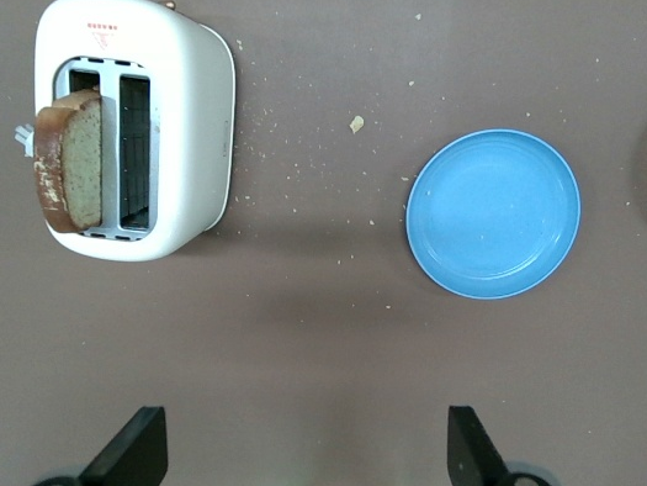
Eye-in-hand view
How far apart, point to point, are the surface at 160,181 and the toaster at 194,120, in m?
They're about 0.060 m apart.
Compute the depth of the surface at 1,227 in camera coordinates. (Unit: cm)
About 59.7 cm from the camera.
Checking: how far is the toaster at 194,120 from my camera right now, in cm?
About 41.3 cm from the camera.
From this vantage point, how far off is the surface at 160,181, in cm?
40.6 cm from the camera.
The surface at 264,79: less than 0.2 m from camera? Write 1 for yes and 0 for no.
0
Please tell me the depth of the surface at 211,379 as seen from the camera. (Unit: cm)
Maybe 63.7 cm.
